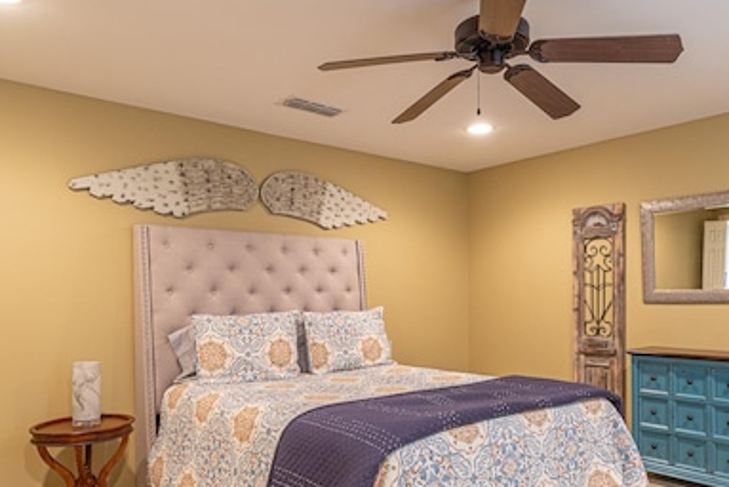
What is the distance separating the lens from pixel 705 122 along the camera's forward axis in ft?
12.3

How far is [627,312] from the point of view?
161 inches

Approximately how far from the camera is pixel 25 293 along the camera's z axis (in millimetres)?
3207

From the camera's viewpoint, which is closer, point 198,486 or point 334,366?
point 198,486

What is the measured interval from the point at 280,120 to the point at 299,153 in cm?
47

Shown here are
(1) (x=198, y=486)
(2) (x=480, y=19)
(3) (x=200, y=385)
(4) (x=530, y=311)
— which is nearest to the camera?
(2) (x=480, y=19)

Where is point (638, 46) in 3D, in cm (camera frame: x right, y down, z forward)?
(95, -67, 200)

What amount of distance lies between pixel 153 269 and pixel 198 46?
4.39 ft

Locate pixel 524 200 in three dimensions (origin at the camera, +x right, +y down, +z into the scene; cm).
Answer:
(138, -35, 489)

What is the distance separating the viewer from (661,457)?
3457 millimetres

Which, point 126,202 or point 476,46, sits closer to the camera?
point 476,46

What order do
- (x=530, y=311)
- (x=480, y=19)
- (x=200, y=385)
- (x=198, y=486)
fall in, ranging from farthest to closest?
(x=530, y=311)
(x=200, y=385)
(x=198, y=486)
(x=480, y=19)

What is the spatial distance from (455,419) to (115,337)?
7.52ft

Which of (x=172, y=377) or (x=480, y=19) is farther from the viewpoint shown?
(x=172, y=377)

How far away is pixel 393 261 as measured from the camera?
188 inches

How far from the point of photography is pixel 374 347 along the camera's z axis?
3728 mm

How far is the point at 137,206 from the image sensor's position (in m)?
3.59

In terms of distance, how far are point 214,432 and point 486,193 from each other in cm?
347

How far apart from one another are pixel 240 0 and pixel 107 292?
6.27 ft

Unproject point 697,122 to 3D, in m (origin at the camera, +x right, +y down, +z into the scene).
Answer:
(2.24, -0.80, 3.79)

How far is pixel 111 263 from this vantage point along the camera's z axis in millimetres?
3497

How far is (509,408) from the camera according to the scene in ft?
7.21

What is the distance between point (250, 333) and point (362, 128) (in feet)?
5.33
